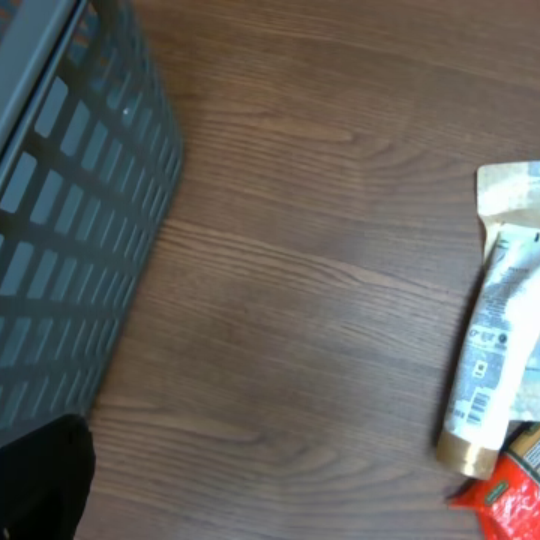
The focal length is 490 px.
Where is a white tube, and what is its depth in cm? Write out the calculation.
Location: (531, 260)
Endpoints: (467, 334), (527, 358)
Size in the image = sqrt((527 - 467)^2 + (358 - 334)^2) = 65 px
Actual size: about 5.0 cm
Distance = focal length * actual size / size in the image = 490 * 5.0 / 65 = 37.7 cm
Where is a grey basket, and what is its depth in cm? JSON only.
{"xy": [21, 134], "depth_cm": 18.5}
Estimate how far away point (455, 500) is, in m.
0.417
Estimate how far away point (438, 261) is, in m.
0.447
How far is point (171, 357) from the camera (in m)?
0.428
